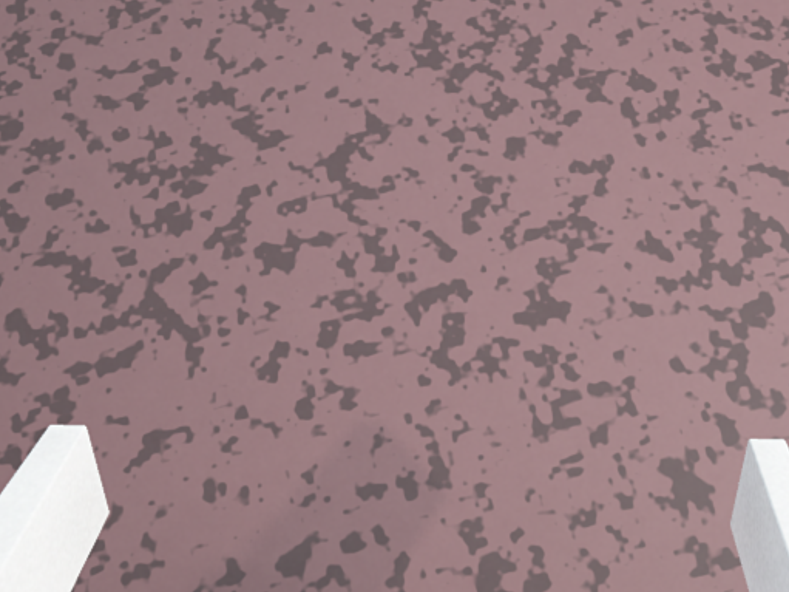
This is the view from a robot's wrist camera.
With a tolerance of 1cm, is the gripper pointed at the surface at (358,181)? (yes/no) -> No.
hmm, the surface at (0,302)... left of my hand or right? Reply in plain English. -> It's left for the surface at (0,302).
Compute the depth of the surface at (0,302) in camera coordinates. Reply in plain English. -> 22.7cm.
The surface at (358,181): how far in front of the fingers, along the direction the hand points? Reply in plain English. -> Approximately 11.4cm.
